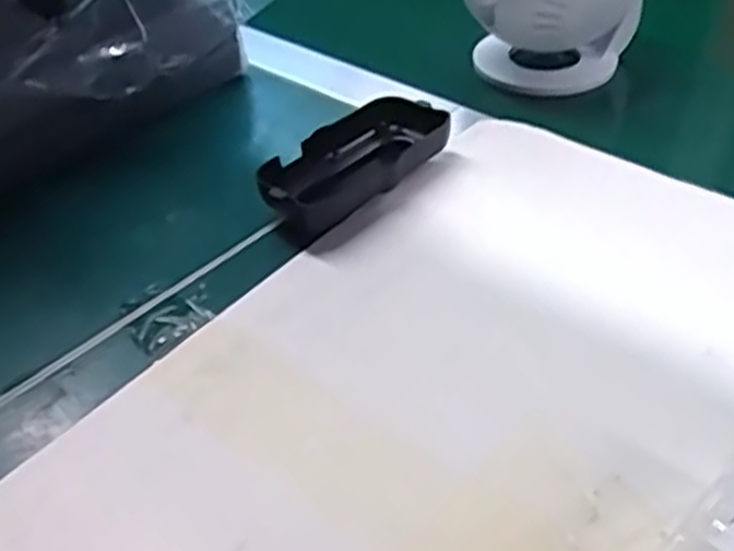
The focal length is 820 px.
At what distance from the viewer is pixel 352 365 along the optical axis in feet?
1.181

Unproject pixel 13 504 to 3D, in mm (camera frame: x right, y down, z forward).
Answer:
(-131, 85, 304)

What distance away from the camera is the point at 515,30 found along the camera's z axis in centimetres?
47.4

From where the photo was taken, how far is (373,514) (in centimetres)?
31.5

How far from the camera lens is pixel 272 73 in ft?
1.829

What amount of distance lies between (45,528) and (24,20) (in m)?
0.275

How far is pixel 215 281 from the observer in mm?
395

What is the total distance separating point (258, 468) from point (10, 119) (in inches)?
10.22

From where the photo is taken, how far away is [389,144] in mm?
454

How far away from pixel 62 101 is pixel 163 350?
7.31 inches

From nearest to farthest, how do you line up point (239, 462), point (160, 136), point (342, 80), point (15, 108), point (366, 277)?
point (239, 462) < point (366, 277) < point (15, 108) < point (160, 136) < point (342, 80)

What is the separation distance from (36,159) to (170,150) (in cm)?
9.0

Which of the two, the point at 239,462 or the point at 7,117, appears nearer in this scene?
the point at 239,462

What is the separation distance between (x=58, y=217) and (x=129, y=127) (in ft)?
0.245

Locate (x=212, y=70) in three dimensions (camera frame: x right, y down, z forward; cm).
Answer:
(-9.8, -13.0, 51.9)

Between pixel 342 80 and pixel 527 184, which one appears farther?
pixel 342 80

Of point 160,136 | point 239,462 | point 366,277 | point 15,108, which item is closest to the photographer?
point 239,462

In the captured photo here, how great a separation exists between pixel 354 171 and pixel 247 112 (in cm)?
15.5

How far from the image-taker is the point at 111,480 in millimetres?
309

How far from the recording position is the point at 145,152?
52.5cm

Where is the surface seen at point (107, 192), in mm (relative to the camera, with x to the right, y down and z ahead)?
(-166, -53, 524)

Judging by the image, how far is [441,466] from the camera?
0.331 m

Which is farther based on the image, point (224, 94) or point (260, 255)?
point (224, 94)
